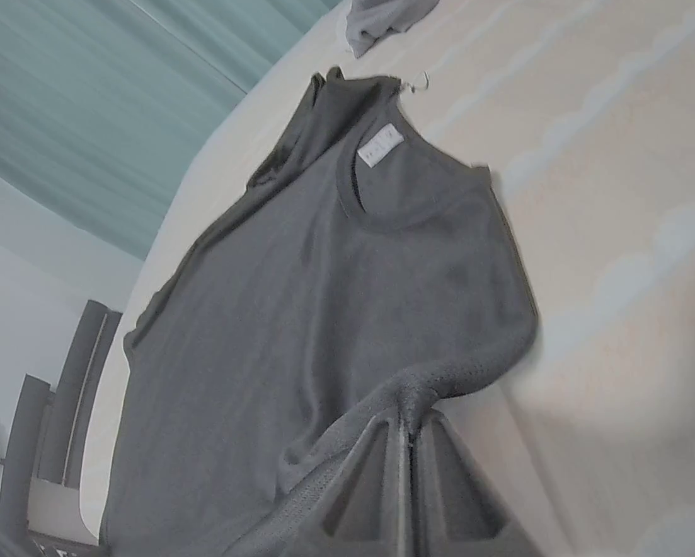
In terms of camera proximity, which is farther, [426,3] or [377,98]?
[426,3]

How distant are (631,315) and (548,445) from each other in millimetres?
51

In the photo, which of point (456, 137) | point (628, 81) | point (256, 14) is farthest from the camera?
point (256, 14)

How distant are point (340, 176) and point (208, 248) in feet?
0.889

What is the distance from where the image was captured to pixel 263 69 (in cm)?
140.7

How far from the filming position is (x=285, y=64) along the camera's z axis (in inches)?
35.44

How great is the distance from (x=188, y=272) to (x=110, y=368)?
55.1 cm

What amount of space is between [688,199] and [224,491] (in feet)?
0.918

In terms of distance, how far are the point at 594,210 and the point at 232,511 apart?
0.245 m

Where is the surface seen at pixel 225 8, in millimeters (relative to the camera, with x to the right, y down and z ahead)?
(-604, -1187, 1167)

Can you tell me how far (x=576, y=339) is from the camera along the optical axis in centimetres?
9.4

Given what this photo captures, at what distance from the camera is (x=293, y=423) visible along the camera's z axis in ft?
0.535

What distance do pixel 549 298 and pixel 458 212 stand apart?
0.062m

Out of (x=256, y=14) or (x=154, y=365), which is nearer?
(x=154, y=365)

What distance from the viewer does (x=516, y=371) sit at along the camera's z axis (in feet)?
0.346

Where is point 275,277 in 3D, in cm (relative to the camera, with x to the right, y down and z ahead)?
(-5.7, -0.1, 25.8)

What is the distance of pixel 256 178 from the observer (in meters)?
0.373

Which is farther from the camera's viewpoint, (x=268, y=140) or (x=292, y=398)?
(x=268, y=140)

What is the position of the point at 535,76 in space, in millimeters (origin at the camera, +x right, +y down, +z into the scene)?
(108, -119, 149)

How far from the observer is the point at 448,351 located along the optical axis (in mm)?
122

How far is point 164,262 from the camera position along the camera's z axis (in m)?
0.714

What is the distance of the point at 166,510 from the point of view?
23.3 cm

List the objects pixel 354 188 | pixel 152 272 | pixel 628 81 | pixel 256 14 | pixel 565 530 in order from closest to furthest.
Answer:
pixel 565 530
pixel 628 81
pixel 354 188
pixel 152 272
pixel 256 14
